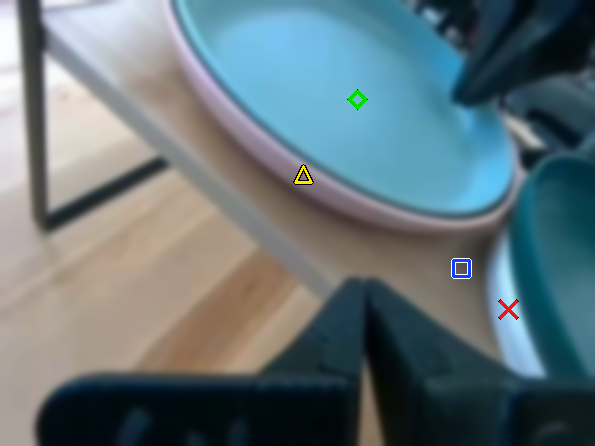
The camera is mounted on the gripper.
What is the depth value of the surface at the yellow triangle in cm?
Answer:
The estimated depth of the surface at the yellow triangle from the camera is 14.9 cm.
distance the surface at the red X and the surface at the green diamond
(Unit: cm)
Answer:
From the surface at the red X to the surface at the green diamond it is 12.5 cm.
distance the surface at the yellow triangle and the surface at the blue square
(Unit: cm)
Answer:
Between the surface at the yellow triangle and the surface at the blue square, the distance is 9.2 cm.
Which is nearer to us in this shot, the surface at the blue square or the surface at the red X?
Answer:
Of the surface at the blue square and the surface at the red X, the lower depth value goes to the surface at the red X.
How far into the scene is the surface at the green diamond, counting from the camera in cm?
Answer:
Looking through the camera, the surface at the green diamond is about 20.8 cm away.
